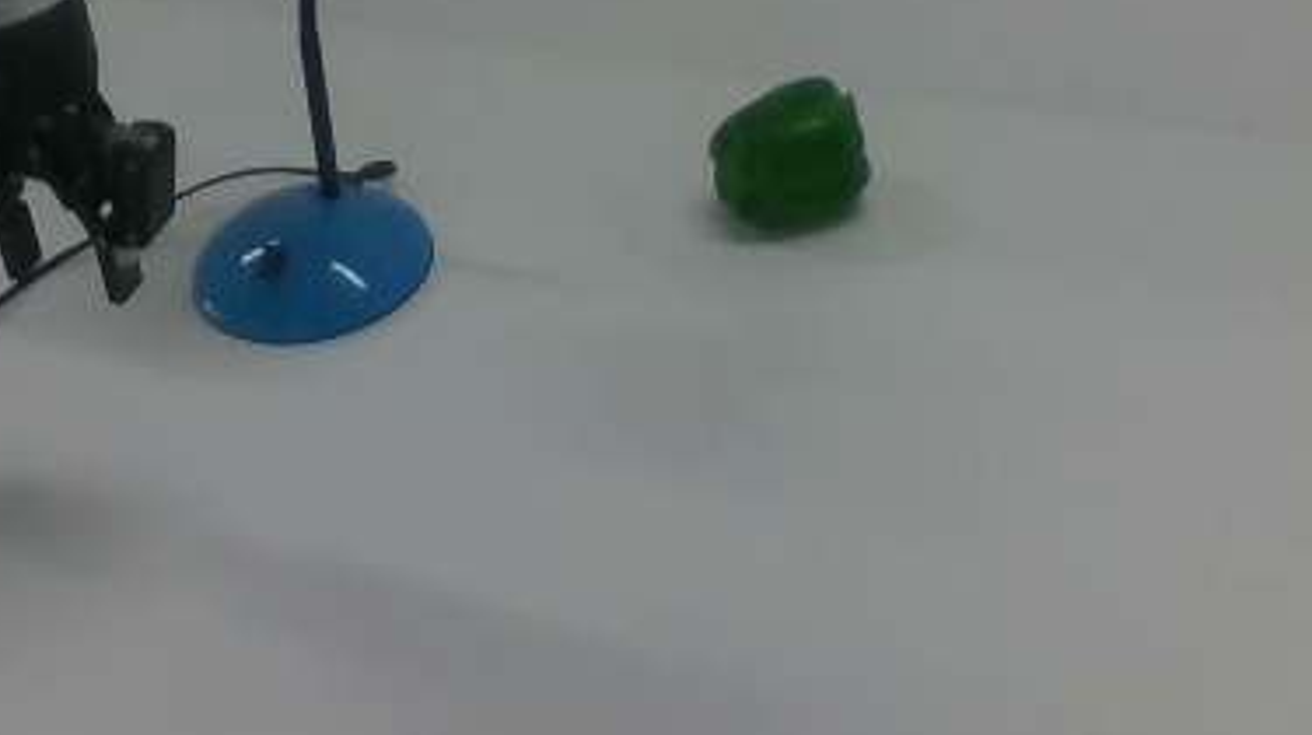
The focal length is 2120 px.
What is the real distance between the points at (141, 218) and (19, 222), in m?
0.093
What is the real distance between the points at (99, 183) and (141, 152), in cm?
4.8
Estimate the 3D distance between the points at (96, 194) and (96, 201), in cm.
0.3
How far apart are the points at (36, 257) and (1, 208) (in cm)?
4.3
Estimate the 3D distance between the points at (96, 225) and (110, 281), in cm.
3.7
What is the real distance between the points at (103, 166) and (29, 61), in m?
0.092
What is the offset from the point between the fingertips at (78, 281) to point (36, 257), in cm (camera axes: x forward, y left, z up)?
1.2, 2.3, 1.1
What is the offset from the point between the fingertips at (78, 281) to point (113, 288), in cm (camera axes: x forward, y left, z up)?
-2.6, -2.2, -0.2
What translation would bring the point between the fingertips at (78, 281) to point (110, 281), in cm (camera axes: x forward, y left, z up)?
-2.8, -2.1, 0.2
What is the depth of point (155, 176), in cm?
97.5
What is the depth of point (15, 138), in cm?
97.5
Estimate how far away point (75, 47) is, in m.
0.938
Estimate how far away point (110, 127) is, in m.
0.963
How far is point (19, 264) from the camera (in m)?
1.041
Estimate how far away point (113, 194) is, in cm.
100.3
